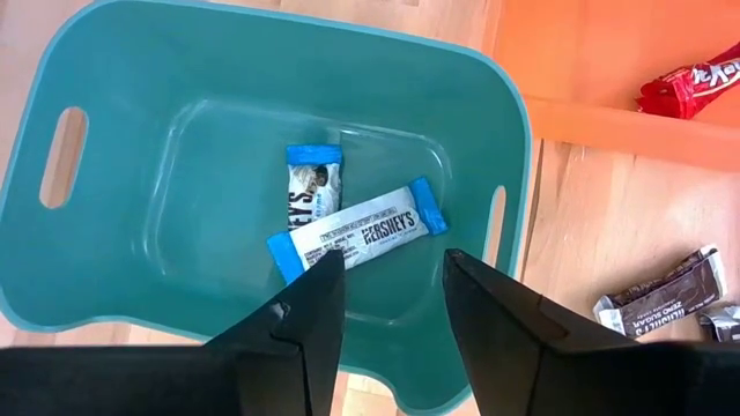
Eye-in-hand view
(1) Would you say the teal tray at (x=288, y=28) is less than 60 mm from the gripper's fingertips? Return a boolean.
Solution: False
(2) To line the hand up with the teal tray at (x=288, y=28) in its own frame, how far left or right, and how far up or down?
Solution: 44 mm to the left, then 70 mm up
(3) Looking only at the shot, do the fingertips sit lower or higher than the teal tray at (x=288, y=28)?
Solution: Lower
